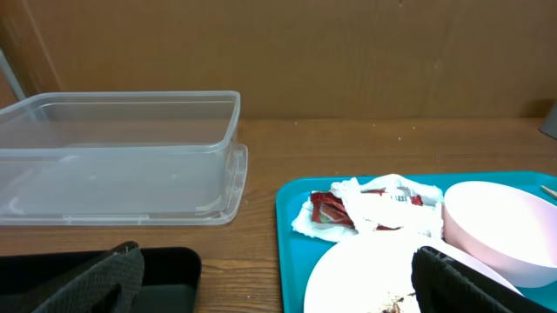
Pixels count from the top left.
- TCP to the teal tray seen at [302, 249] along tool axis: 15.8 centimetres
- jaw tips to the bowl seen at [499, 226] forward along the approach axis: 18.2 centimetres
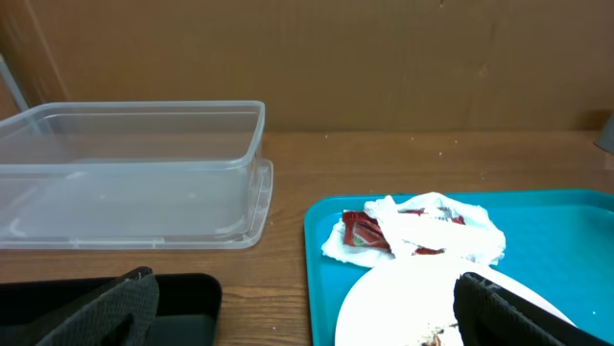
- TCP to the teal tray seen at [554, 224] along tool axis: 23.6 centimetres
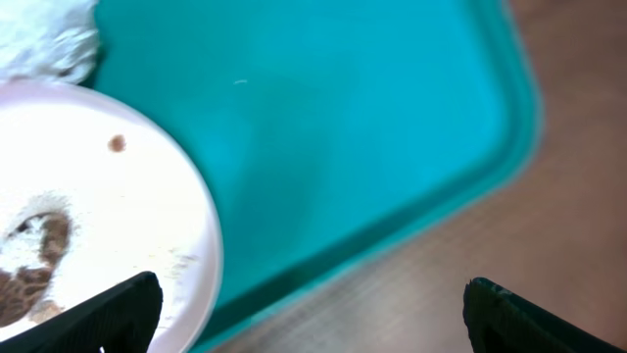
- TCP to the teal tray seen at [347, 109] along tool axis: 13.4 centimetres
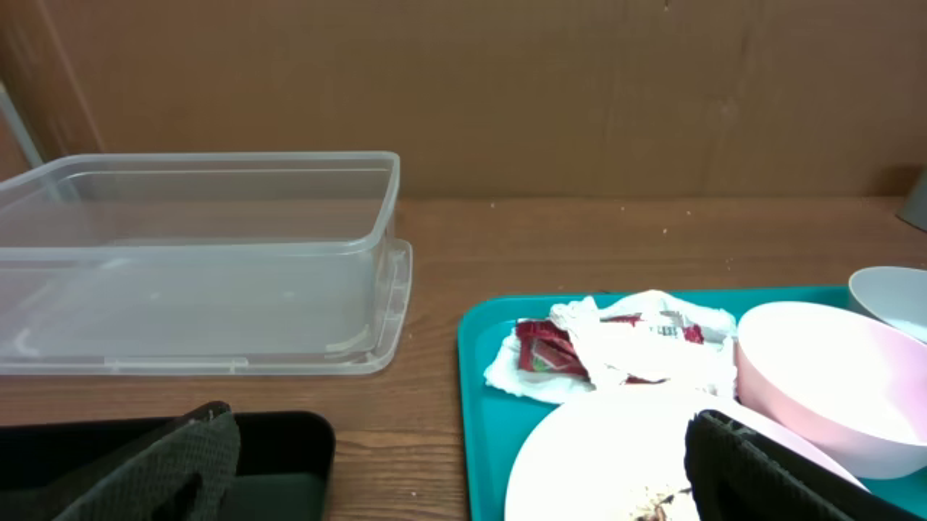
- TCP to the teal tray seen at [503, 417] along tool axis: 15.6 centimetres
